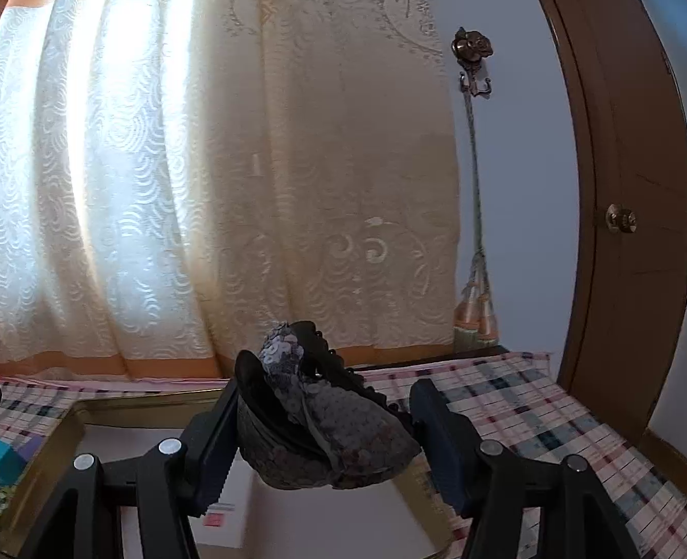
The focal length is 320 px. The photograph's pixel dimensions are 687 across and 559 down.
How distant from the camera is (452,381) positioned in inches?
13.37

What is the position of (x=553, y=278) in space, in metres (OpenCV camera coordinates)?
(0.384, -0.009, 0.486)

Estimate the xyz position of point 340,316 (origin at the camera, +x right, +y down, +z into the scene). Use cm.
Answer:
(-0.3, 4.3, 36.6)

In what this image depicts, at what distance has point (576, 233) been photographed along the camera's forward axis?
479mm

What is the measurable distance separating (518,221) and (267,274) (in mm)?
388

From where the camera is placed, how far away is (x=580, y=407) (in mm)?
254

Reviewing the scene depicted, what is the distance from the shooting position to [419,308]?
383 mm

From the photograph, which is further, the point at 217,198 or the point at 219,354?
the point at 219,354

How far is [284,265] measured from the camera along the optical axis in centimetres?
34.2

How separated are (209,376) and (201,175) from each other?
246mm

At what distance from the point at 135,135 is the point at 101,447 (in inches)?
12.81

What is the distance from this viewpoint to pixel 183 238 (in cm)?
31.9

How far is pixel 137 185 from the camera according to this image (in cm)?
27.8

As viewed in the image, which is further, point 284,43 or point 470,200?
point 470,200

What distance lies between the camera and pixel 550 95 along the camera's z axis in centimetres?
41.2

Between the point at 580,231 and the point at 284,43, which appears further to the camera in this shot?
the point at 580,231

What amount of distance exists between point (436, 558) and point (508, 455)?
96 millimetres
